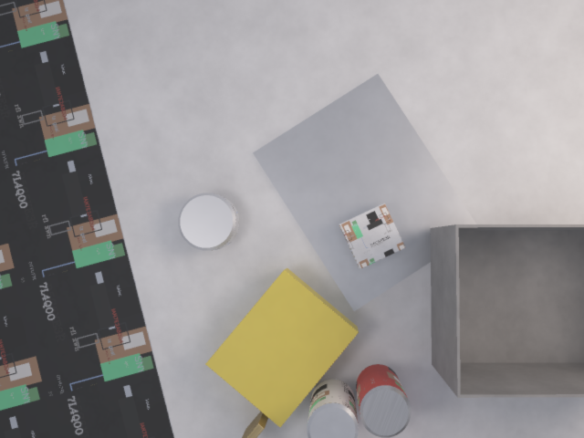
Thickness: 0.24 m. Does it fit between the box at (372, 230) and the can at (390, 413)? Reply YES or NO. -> NO
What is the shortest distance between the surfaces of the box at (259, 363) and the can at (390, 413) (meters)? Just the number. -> 0.05
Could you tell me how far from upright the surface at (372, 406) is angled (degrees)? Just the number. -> 90
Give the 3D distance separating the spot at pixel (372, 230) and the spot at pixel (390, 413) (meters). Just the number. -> 0.25
